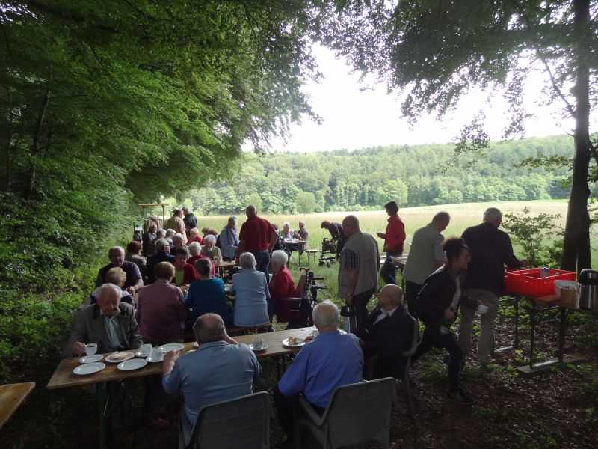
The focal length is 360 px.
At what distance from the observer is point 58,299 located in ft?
18.1

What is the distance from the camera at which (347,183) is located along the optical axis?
55594 mm

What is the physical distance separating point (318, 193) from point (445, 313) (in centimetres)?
5300

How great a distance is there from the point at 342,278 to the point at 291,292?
0.72m

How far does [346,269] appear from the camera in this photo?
4430 millimetres

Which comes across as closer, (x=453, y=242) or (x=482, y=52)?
(x=453, y=242)

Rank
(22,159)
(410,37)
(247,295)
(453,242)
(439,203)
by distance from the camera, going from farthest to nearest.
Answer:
(439,203) > (410,37) > (22,159) > (247,295) > (453,242)

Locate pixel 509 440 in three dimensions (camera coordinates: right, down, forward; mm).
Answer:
(1725, 1768, 2975)

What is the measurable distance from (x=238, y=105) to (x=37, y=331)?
8551 millimetres

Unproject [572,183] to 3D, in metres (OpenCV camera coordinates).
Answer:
(4.57, -0.68, 6.06)

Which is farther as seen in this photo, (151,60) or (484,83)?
(484,83)

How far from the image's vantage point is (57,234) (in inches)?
211

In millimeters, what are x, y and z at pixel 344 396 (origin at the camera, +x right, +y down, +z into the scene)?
(264, 989, 2084)

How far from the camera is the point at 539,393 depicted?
12.2ft

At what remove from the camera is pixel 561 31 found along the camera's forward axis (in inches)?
199

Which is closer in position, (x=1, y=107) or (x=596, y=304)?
(x=596, y=304)

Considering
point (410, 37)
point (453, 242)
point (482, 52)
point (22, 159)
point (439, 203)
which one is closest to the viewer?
point (453, 242)

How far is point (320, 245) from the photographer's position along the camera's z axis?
57.2 ft

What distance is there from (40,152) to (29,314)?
2334 mm

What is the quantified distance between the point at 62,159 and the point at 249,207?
296cm

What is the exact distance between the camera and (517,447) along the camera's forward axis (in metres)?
2.88

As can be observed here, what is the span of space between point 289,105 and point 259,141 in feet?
6.28

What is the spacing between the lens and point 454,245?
3469mm
